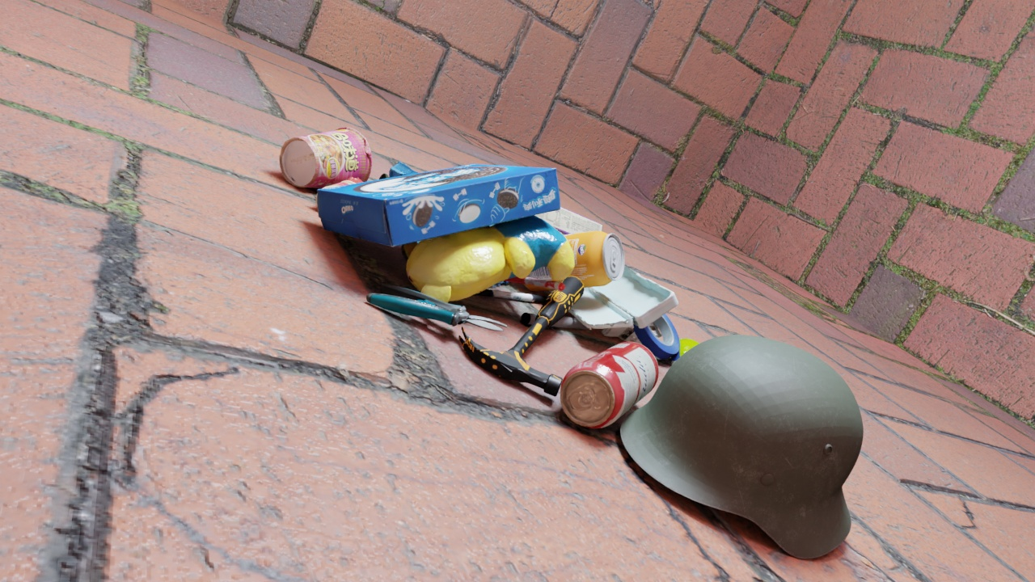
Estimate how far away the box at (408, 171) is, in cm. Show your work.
Edges: (398, 161), (506, 278)
True size ≈ 22.9 cm
Apparent size = √((506 - 398)² + (278 - 161)²) = 159 px
Focal length ≈ 740 px
Distance = focal length · true size / apparent size = 740 · 22.9 / 159 = 106.6 cm
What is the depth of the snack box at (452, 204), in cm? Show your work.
Edges: (321, 223), (558, 184)
True size ≈ 29.6 cm
Apparent size = √((558 - 321)² + (223 - 184)²) = 240 px
Distance = focal length · true size / apparent size = 740 · 29.6 / 240 = 91.3 cm
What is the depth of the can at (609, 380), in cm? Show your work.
Edges: (563, 412), (656, 358)
True size ≈ 11.3 cm
Apparent size = √((656 - 563)² + (412 - 358)²) = 108 px
Distance = focal length · true size / apparent size = 740 · 11.3 / 108 = 77.4 cm
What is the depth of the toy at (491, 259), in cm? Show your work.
Edges: (407, 273), (571, 245)
True size ≈ 20.4 cm
Apparent size = √((571 - 407)² + (273 - 245)²) = 166 px
Distance = focal length · true size / apparent size = 740 · 20.4 / 166 = 90.9 cm
